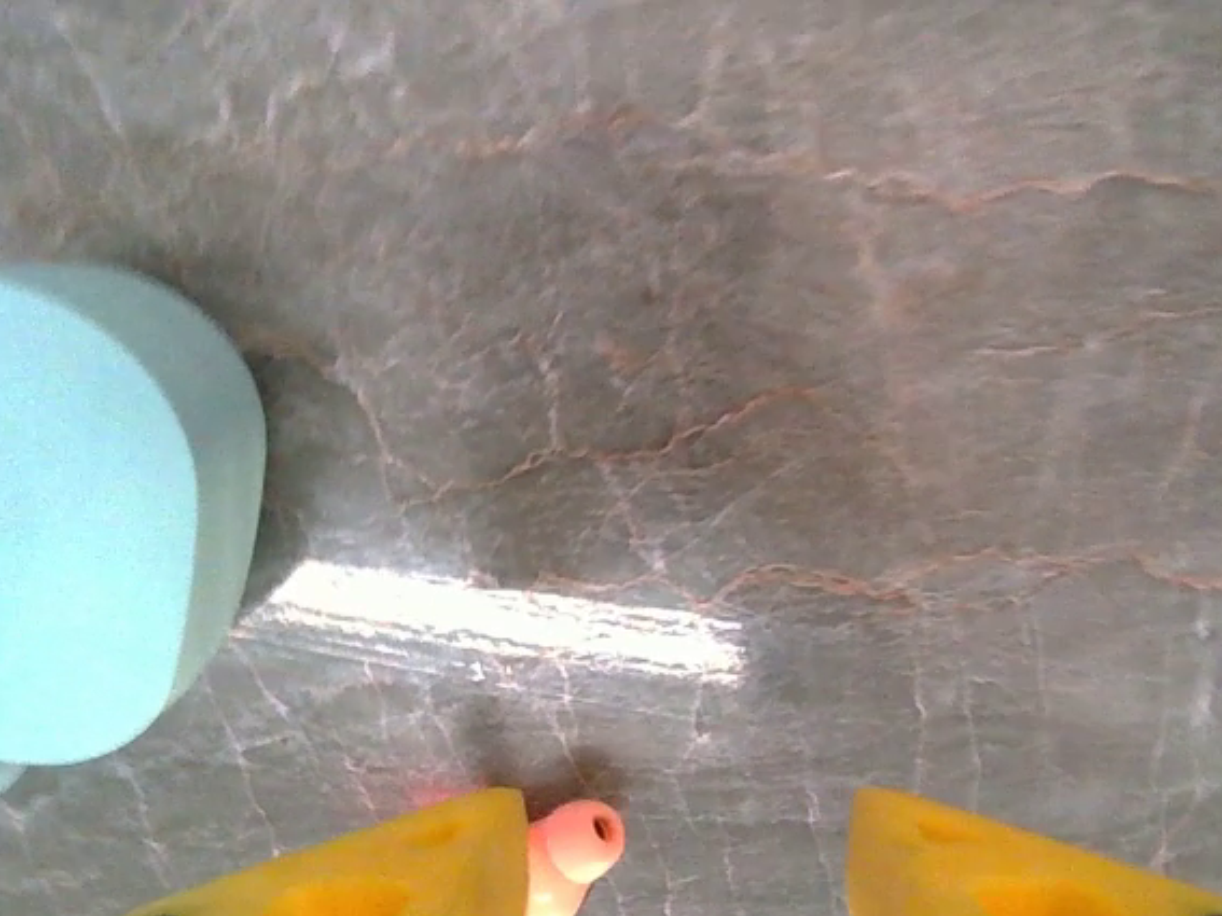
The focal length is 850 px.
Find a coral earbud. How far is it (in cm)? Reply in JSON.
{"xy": [563, 848], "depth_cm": 12.6}
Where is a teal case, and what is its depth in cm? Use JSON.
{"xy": [95, 539], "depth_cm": 9.1}
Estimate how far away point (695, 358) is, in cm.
11.0
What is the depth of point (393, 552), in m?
0.118
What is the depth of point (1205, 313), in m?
0.109
